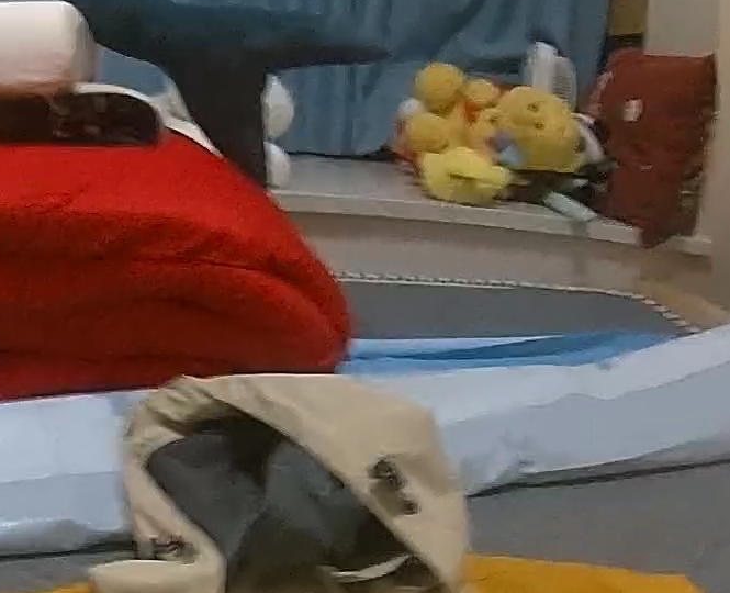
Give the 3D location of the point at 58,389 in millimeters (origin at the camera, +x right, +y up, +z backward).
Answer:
(-280, -81, -699)

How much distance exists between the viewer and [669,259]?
1587 mm

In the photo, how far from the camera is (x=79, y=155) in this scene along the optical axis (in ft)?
2.447

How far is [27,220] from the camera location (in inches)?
25.31

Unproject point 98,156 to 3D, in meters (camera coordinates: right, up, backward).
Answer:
(-0.254, 0.144, -0.758)

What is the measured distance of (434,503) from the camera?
1.655 ft

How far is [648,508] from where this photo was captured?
73.1 centimetres

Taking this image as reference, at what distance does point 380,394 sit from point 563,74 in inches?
62.02

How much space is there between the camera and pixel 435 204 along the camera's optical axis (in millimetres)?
1392

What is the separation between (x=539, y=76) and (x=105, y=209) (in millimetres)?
1484

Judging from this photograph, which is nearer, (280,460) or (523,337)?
(280,460)

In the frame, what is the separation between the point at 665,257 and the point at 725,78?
0.404 m

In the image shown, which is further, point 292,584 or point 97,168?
point 97,168

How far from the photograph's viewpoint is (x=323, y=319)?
0.805 m

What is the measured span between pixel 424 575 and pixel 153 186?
0.443m

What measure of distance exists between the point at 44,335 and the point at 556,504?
1.616 feet

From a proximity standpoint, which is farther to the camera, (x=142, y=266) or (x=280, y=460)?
(x=142, y=266)

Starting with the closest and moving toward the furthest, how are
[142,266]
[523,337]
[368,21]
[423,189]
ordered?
1. [142,266]
2. [523,337]
3. [423,189]
4. [368,21]

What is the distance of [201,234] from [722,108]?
1.273 m

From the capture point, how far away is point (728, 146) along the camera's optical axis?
5.119 feet

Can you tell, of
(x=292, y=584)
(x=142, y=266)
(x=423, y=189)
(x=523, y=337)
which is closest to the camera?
(x=292, y=584)

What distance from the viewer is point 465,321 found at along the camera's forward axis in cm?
116.4

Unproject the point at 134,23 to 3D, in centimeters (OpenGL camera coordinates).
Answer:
(-24.7, 32.4, -87.4)
